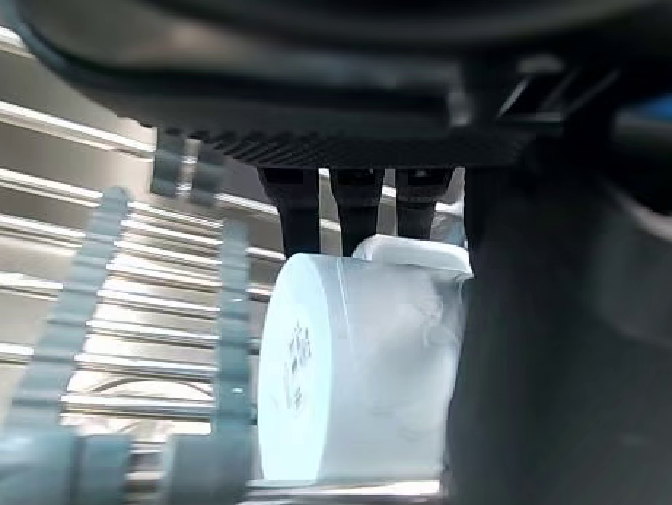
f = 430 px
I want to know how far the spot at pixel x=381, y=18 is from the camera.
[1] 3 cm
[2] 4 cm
[2]
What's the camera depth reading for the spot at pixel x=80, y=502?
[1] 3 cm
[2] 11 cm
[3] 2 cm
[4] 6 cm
[2]
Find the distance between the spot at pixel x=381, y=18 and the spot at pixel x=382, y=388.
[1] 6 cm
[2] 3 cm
[1]
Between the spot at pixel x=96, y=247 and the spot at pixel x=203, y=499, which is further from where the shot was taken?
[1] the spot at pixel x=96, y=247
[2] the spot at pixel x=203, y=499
[1]
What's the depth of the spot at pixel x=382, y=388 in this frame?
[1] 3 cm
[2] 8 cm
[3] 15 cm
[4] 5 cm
[2]
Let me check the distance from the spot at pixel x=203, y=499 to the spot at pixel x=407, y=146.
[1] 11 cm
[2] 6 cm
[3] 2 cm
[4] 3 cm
[1]
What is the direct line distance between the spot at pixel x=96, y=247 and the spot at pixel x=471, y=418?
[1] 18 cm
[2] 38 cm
[1]
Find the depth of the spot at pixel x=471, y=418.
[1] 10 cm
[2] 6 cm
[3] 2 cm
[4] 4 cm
[2]
